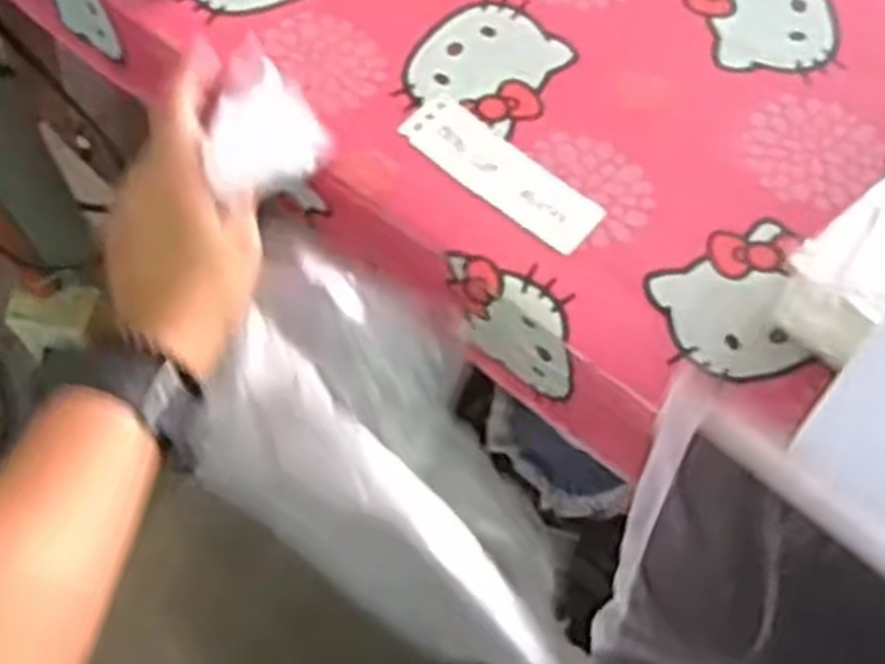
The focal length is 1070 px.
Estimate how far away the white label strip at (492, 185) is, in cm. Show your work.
Edges: (413, 111), (588, 239)
Actual size ≈ 10.3 cm
Size in the image = √((588 - 413)² + (239 - 111)²) = 217 px
Distance from the camera = focal length × actual size / size in the image = 1070 × 10.3 / 217 = 50.8 cm
